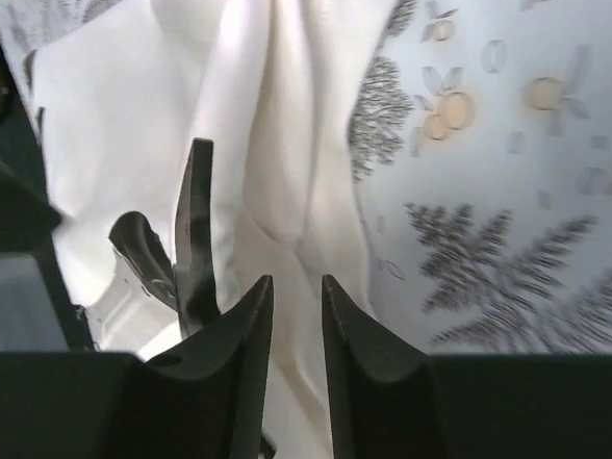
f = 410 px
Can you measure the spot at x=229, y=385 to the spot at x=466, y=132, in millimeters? Approx. 102 millimeters
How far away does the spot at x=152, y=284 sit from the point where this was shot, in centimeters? Approx. 18.4 centimeters
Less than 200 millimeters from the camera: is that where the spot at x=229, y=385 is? Yes
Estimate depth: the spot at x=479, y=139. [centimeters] Approx. 12.5 centimeters
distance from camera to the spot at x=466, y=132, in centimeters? Approx. 12.6 centimeters
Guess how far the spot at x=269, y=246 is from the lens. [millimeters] Approx. 173 millimeters
